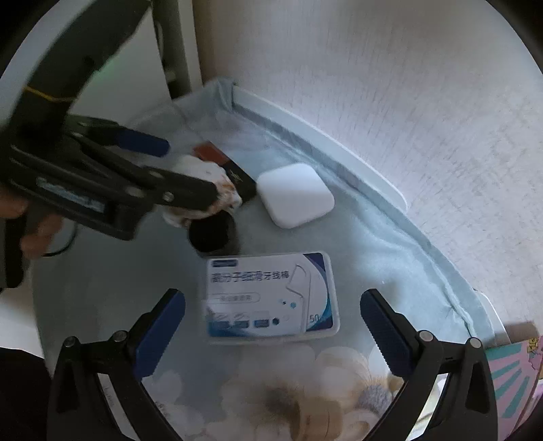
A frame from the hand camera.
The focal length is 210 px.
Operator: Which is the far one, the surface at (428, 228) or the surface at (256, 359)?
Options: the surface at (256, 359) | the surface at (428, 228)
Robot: the surface at (428, 228)
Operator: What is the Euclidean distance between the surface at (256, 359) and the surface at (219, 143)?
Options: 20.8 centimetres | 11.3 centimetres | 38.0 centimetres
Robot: 20.8 centimetres
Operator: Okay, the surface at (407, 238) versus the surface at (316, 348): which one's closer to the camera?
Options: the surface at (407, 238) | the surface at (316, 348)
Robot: the surface at (316, 348)
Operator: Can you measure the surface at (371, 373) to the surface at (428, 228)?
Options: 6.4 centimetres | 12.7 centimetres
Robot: 12.7 centimetres
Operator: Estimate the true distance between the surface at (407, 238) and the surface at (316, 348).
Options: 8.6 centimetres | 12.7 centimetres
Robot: 12.7 centimetres
